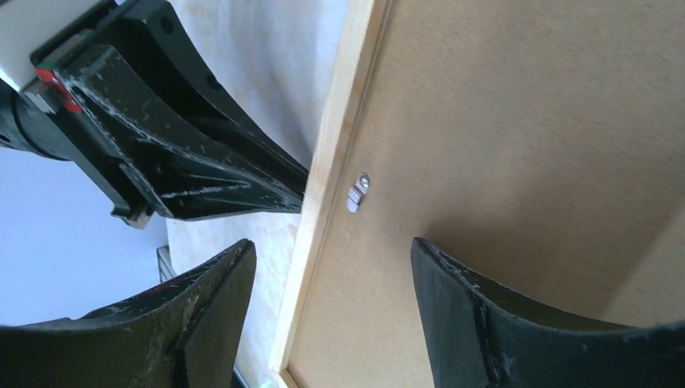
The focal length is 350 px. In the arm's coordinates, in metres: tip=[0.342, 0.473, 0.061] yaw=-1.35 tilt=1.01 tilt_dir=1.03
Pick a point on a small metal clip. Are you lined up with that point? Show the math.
Small metal clip: pixel (360, 187)
Spot straight below the gripper: (382, 229)
Gap right in the image: about -0.013 m
Gap up in the image: about 0.018 m
Image right, in the arm's axes = (cos(yaw), sin(yaw)) = (cos(-1.35), sin(-1.35)) = (0.219, -0.976)
Image up, in the arm's axes = (-sin(yaw), cos(yaw)) = (0.976, 0.219)
Move = gap right * image right + gap up * image up = -0.013 * (0.219, -0.976) + 0.018 * (0.976, 0.219) = (0.015, 0.017) m
New position = tip + move = (0.342, 0.473) + (0.015, 0.017) = (0.357, 0.490) m
Length of the move = sqrt(0.015^2 + 0.017^2) = 0.023 m
Lined up (within 0.02 m)? 0.023 >= 0.02, so no
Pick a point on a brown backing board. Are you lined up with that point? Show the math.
Brown backing board: pixel (519, 147)
Spot straight below the gripper: (382, 229)
Gap right in the image: about 0.059 m
Gap up in the image: about 0.044 m
Image right, in the arm's axes = (cos(yaw), sin(yaw)) = (cos(-1.35), sin(-1.35)) = (0.219, -0.976)
Image up, in the arm's axes = (-sin(yaw), cos(yaw)) = (0.976, 0.219)
Move = gap right * image right + gap up * image up = 0.059 * (0.219, -0.976) + 0.044 * (0.976, 0.219) = (0.056, -0.048) m
New position = tip + move = (0.342, 0.473) + (0.056, -0.048) = (0.398, 0.425) m
Length of the move = sqrt(0.056^2 + (-0.048)^2) = 0.074 m
Lined up (within 0.02 m)? 0.074 >= 0.02, so no
